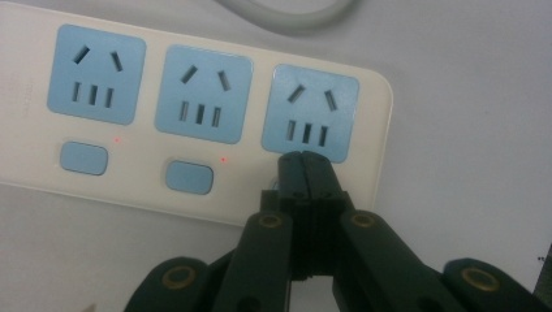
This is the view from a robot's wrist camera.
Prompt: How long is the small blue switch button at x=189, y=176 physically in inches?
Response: 0.7 inches

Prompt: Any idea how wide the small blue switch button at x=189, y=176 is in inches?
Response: 0.4 inches

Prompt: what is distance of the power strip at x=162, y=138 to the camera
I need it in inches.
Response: 4.3 inches

